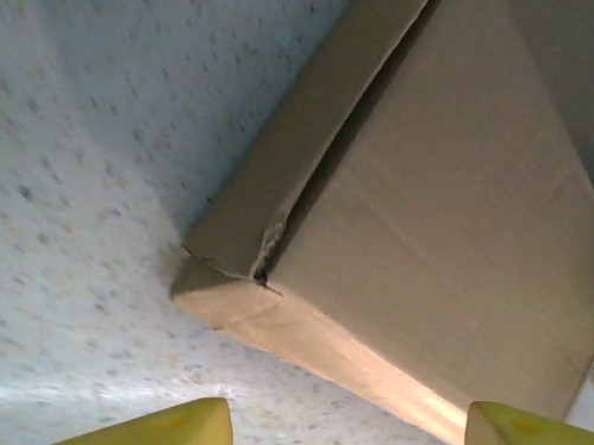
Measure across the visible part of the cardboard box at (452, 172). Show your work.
Actual size ≈ 18.2 cm
Edge pixels: (346, 387), (521, 36)
Apparent size = √((521 − 346)² + (387 − 36)²) = 392 px
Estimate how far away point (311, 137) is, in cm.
16.6
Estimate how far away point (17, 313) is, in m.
0.16
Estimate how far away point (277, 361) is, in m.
0.23
